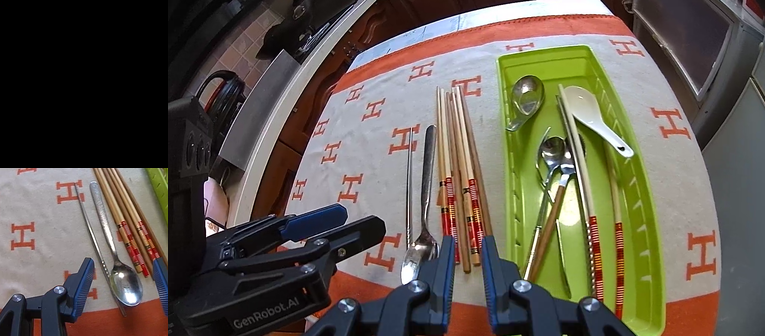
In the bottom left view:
<question>Which has the lower depth value, pixel column 147, row 170 or pixel column 132, row 295?</question>
<answer>Pixel column 132, row 295</answer>
<question>Say how far the cloth at column 14, row 203 is from pixel column 116, row 201. Report lengths in inches.</question>
<answer>7.2 inches</answer>
<question>Estimate the real-world distance between pixel column 147, row 170 and pixel column 141, row 251. Report lengths in inches.</question>
<answer>6.2 inches</answer>
<question>Distance of pixel column 102, row 264 from camera < 5 inches? Reply YES or NO.</question>
<answer>NO</answer>
<question>How far off is the cloth at column 14, row 203 from whoever took this picture? Report lengths in inches.</question>
<answer>9.5 inches</answer>
